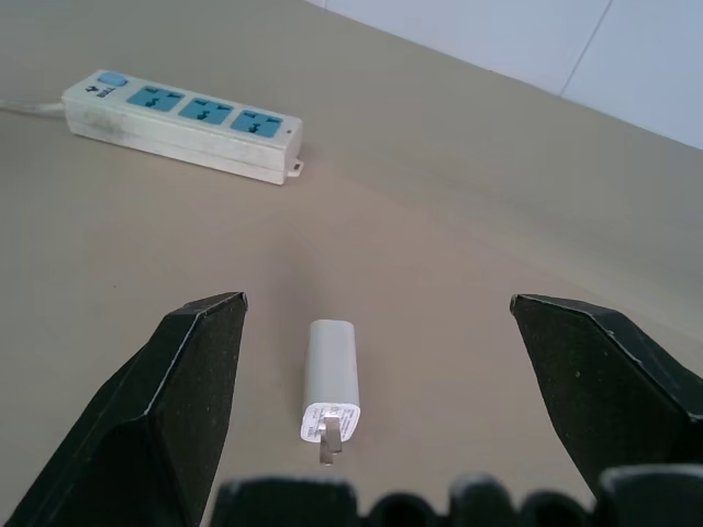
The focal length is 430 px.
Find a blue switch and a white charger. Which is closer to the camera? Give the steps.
Blue switch: pixel (115, 79), depth ≈ 33.6 cm
White charger: pixel (331, 412), depth ≈ 19.3 cm
Comparison: 19.3 < 33.6
Closer: white charger
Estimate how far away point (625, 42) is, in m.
0.511
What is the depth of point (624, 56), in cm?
51.9
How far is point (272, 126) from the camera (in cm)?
33.2
